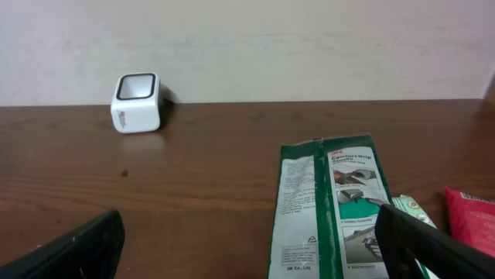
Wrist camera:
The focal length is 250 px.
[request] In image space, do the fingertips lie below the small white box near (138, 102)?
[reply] Yes.
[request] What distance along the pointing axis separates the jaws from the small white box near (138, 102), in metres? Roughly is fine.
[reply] Approximately 0.39 metres.
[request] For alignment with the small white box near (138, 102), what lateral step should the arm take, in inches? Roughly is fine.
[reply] Left 8 inches.
